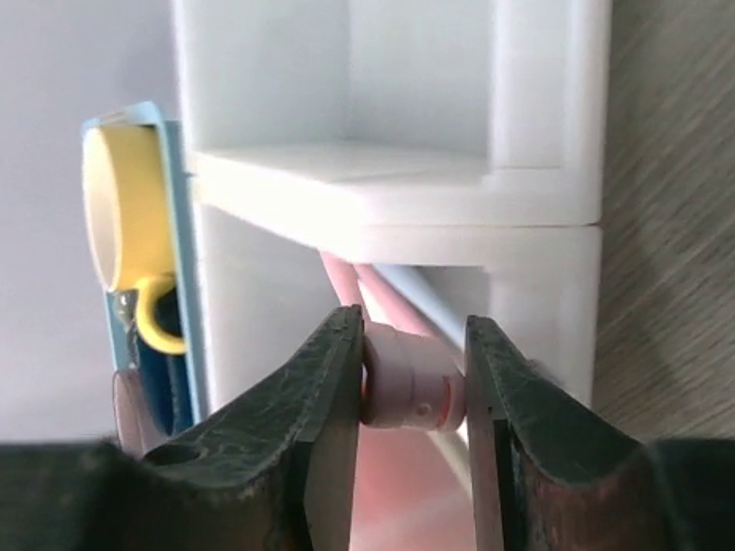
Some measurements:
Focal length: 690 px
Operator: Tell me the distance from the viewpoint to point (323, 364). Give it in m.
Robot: 0.109
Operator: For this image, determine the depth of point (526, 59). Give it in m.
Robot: 0.167
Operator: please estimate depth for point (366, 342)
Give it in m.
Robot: 0.142
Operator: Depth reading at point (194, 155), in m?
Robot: 0.289
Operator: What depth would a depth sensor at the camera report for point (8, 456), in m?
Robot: 0.035
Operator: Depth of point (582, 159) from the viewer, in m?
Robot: 0.171
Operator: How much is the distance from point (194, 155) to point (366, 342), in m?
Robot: 0.175
